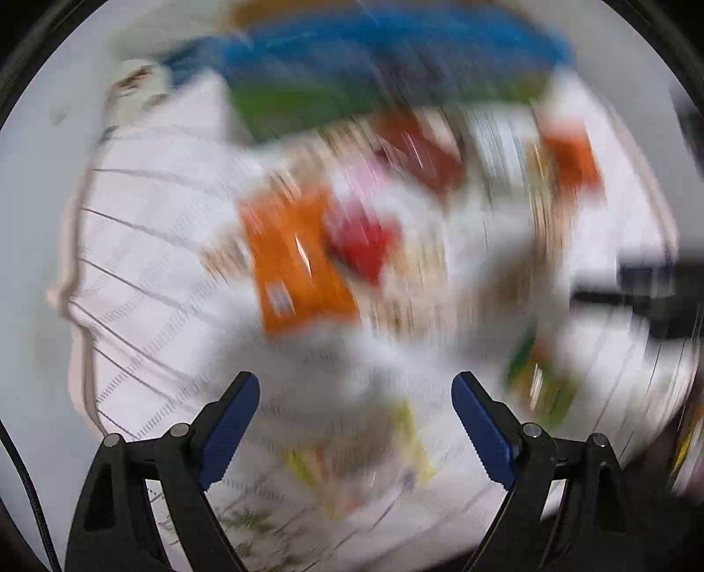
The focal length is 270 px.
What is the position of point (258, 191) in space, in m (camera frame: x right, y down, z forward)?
(-0.081, -0.091, 0.202)

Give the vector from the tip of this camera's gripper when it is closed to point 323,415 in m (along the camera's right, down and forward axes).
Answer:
(-0.026, 0.058, 0.073)

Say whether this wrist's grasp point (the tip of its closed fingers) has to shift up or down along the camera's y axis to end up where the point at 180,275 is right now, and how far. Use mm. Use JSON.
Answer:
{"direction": "up", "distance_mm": 56}

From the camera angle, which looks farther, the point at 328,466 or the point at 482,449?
the point at 328,466

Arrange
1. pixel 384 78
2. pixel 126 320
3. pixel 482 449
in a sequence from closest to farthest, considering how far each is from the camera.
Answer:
pixel 482 449, pixel 384 78, pixel 126 320

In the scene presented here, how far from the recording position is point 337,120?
0.164 metres

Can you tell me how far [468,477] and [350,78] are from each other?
0.343 m

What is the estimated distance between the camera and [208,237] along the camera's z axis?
0.197 metres

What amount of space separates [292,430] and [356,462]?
6.2cm

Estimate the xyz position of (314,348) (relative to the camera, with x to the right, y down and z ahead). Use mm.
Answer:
(-32, 38, 207)

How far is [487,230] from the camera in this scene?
20.8cm

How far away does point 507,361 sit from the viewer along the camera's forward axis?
0.209m

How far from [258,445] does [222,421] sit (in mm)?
151

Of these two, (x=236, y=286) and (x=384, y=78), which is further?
(x=236, y=286)

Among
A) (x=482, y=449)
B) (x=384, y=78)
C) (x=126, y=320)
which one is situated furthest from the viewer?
(x=126, y=320)

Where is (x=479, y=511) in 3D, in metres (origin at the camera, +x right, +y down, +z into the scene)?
(0.130, 0.222, 0.196)

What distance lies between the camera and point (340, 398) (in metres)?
0.205

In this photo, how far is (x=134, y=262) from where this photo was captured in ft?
0.624

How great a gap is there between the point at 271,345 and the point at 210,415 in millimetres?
125

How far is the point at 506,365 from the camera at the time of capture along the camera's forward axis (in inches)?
8.23

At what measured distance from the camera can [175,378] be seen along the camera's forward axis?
0.616 feet

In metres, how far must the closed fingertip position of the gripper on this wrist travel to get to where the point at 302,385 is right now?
0.090

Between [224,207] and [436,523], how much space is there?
1.206 feet

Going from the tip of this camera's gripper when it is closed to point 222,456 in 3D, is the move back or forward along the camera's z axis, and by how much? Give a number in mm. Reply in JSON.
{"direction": "back", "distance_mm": 61}

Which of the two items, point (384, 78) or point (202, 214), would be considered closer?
point (384, 78)

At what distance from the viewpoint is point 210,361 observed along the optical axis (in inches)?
7.60

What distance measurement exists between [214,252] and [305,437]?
17.0 centimetres
